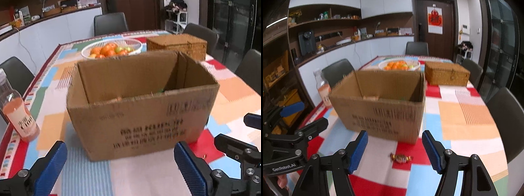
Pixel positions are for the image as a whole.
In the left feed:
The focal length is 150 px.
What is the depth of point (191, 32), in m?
0.85
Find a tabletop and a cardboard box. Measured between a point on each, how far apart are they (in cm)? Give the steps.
Tabletop: at (85, 182), depth ≈ 24.8 cm
Cardboard box: at (146, 121), depth ≈ 21.8 cm
Difference across the image ≈ 16.1 cm
Depth difference = 24.8 − 21.8 = 3.0 cm
Straight-line distance = √(difference across the image² + depth difference²) = √(16.1² + 3.0²) = 16.4 cm
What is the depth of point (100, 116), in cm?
19.8
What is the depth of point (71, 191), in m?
0.23
